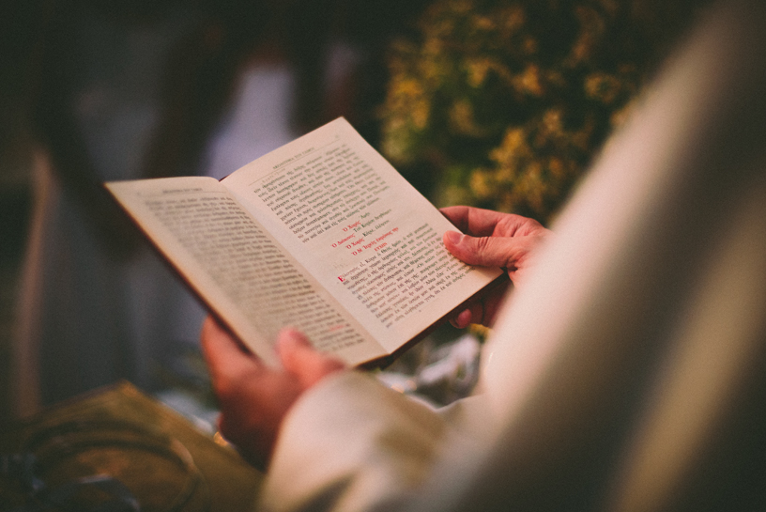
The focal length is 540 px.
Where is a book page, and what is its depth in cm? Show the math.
Position in the image: (240, 266)
Edge pixels: (109, 183), (360, 362)
Size in pixels = √((360 - 109)² + (362 - 183)²) = 308 px
Actual size ≈ 18.4 cm
Depth = focal length × actual size / size in pixels = 540 × 18.4 / 308 = 32.3 cm
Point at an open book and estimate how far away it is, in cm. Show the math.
Position in the image: (309, 248)
Edge pixels: (106, 186), (486, 285)
Size in pixels = √((486 - 106)² + (285 - 186)²) = 393 px
Actual size ≈ 26.5 cm
Depth = focal length × actual size / size in pixels = 540 × 26.5 / 393 = 36.4 cm
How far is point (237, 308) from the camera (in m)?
0.300
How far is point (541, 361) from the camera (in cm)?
21.2
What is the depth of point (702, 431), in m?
0.189
